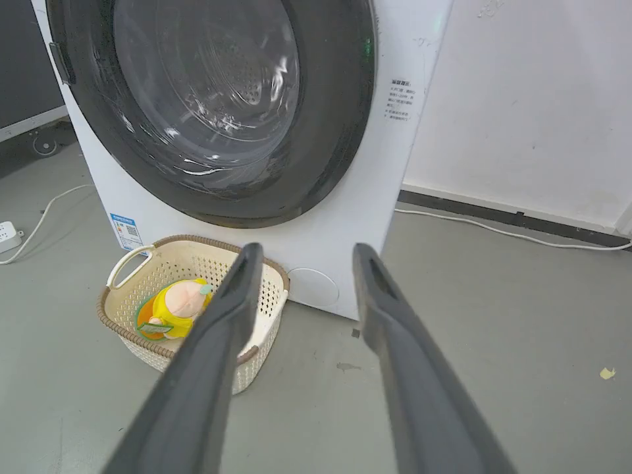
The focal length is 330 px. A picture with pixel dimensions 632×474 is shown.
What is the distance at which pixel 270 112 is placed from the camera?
48.5 centimetres

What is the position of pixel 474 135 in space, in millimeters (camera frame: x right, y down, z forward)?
(437, -281, 911)

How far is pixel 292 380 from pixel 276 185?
367 mm

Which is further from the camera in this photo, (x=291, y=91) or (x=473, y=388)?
(x=473, y=388)

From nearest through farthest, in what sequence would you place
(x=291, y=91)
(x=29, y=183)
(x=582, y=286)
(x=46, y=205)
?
(x=291, y=91)
(x=582, y=286)
(x=46, y=205)
(x=29, y=183)

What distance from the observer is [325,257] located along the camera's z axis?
59.1cm

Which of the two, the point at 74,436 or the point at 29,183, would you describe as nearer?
the point at 74,436

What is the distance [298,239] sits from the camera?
1.915ft

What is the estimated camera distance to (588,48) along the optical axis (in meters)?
0.725

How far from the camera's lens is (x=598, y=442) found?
1.832ft

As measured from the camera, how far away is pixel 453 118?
0.901 metres

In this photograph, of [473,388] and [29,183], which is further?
[29,183]

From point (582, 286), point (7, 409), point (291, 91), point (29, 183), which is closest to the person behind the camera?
point (291, 91)

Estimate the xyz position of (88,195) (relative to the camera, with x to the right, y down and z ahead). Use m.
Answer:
(-0.745, -0.136, 1.013)

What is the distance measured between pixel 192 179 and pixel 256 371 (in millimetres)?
349

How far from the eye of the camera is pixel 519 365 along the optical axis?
2.189ft

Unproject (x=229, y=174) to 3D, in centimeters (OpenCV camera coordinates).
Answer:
(-14.2, -10.4, 52.3)

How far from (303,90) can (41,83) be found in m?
1.214

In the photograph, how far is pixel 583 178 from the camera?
894 millimetres

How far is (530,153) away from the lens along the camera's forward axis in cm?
89.6

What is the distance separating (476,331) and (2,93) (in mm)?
1536

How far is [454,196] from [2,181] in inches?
60.55

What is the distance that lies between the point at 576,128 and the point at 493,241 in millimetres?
350
